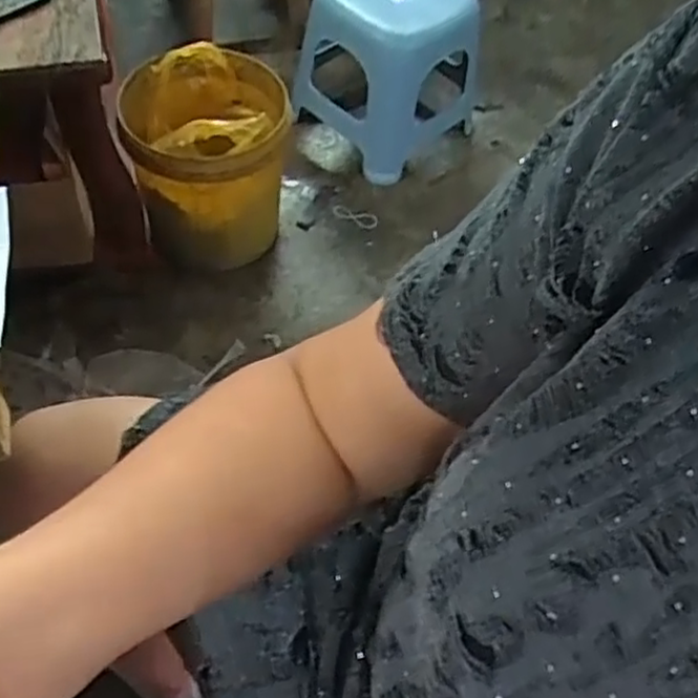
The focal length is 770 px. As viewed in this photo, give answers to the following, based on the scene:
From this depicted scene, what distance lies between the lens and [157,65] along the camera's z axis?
1.25 m

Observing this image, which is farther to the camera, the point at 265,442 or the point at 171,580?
the point at 265,442

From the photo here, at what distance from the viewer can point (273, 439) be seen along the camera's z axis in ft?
1.16

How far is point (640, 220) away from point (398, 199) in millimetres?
1325

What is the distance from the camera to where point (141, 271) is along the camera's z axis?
1303mm

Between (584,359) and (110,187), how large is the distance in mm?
1232

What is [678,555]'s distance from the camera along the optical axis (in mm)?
228

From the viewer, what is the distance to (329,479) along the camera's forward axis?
0.37 metres

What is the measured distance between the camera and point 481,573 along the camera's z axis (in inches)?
10.51

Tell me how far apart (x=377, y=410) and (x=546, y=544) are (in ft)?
0.38

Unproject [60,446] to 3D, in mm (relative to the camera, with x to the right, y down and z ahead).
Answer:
(-221, 75, 583)

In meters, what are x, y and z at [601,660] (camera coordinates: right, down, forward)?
(0.079, 0.098, 0.245)

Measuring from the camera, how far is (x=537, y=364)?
0.28 m

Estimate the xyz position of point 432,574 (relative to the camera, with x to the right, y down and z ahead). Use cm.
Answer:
(3.1, 8.4, 28.9)

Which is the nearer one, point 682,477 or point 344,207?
point 682,477

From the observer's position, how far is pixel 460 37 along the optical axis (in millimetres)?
1444

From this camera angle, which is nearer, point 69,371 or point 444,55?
point 69,371

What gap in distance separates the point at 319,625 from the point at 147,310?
0.91m

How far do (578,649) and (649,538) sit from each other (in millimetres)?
46

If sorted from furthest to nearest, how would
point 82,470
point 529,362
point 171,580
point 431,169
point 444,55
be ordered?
1. point 431,169
2. point 444,55
3. point 82,470
4. point 171,580
5. point 529,362

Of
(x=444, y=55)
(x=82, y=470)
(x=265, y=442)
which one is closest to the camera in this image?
(x=265, y=442)

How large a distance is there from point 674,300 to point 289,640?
0.37 metres

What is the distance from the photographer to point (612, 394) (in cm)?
24.1
